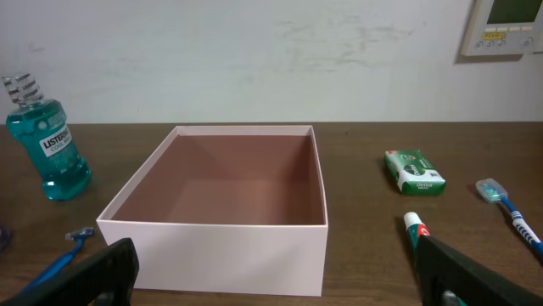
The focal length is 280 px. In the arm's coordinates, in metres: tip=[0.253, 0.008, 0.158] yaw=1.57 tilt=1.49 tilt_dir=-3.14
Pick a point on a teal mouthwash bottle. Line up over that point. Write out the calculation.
Teal mouthwash bottle: pixel (36, 121)
Where the gripper would land: below the picture
Gap right in the picture ≈ -0.306 m
Gap up in the picture ≈ 0.261 m
Picture right, in the arm's axes = (cos(yaw), sin(yaw)) = (cos(1.57), sin(1.57)) = (0.001, 1.000)
Picture up, in the arm's axes = (-sin(yaw), cos(yaw)) = (-1.000, 0.001)
Move = gap right × picture right + gap up × picture up = -0.306 × (0.001, 1.000) + 0.261 × (-1.000, 0.001) = (-0.261, -0.306) m
Target = tip + move = (0.253, 0.008) + (-0.261, -0.306) = (-0.008, -0.298) m
Distance to move = √((-0.261)² + (-0.306)²) = 0.402 m
Lined up before the move (within 0.02 m)? 0.402 ≥ 0.02, so no
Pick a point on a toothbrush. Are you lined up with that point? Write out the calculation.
Toothbrush: pixel (490, 189)
Where the gripper would land: below the picture
Gap right in the picture ≈ 0.295 m
Gap up in the picture ≈ 0.237 m
Picture right, in the arm's axes = (cos(yaw), sin(yaw)) = (cos(1.57), sin(1.57)) = (0.001, 1.000)
Picture up, in the arm's axes = (-sin(yaw), cos(yaw)) = (-1.000, 0.001)
Move = gap right × picture right + gap up × picture up = 0.295 × (0.001, 1.000) + 0.237 × (-1.000, 0.001) = (-0.237, 0.295) m
Target = tip + move = (0.253, 0.008) + (-0.237, 0.295) = (0.016, 0.303) m
Distance to move = √((-0.237)² + 0.295²) = 0.378 m
Lined up (within 0.02 m)? 0.378 ≥ 0.02, so no
